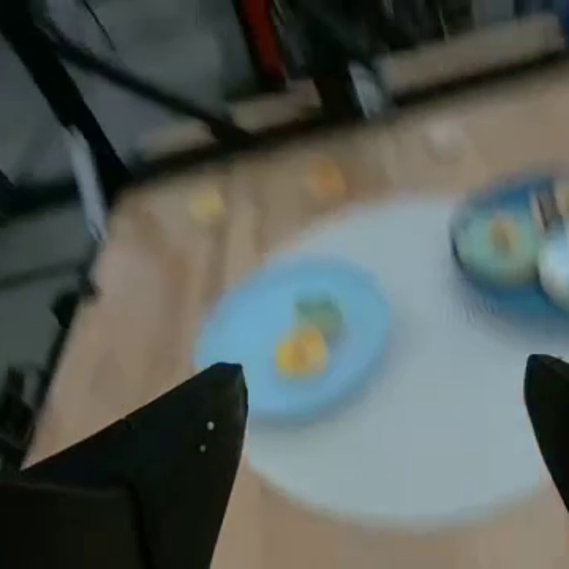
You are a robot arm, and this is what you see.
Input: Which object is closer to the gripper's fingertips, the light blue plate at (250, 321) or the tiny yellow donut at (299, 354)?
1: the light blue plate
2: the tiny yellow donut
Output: 2
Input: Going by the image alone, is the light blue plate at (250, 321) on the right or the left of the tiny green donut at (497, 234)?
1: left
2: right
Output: 1
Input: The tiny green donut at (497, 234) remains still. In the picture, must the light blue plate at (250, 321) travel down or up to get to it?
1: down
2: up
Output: 2
